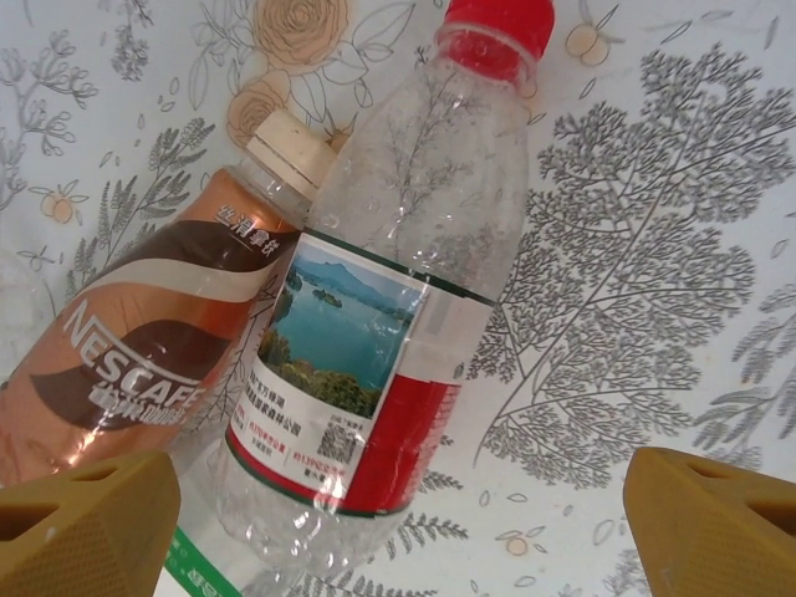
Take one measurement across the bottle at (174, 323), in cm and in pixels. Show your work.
Actual span ≈ 5.1 cm
Edge pixels: (109, 265), (224, 368)
Span in pixels = √((224 − 109)² + (368 − 265)²) = 154 px
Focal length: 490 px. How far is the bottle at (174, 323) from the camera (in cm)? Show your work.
Depth = focal length × actual span ÷ span in pixels = 490 × 5.1 ÷ 154 = 16.2 cm
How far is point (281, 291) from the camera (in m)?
0.14
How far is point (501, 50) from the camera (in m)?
0.14
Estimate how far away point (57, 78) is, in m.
0.21
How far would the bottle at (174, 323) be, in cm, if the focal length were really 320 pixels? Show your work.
Depth = focal length × actual span ÷ span in pixels = 320 × 5.1 ÷ 154 = 10.6 cm
